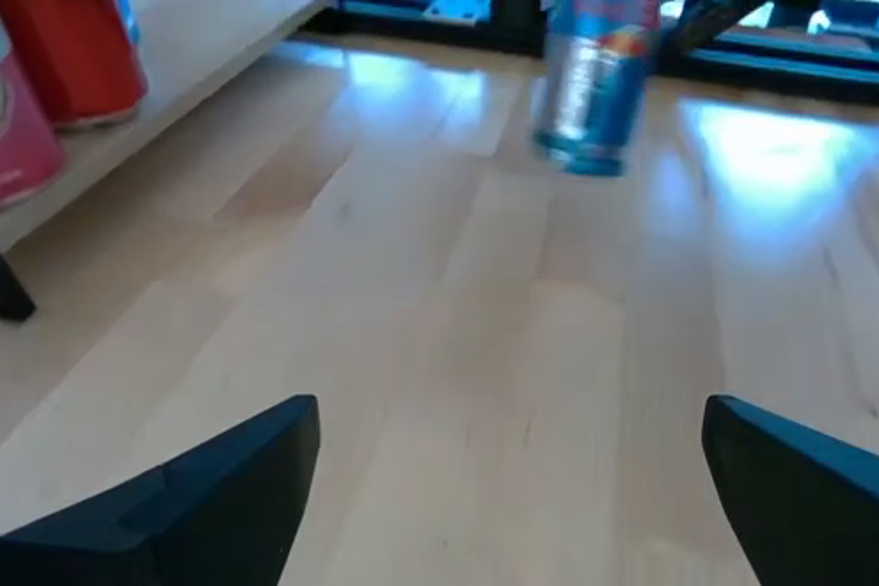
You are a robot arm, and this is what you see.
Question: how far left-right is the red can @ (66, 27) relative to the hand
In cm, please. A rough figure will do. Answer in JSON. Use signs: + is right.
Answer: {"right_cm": -19}

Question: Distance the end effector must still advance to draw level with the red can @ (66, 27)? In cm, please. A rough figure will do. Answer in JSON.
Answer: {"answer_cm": 19}

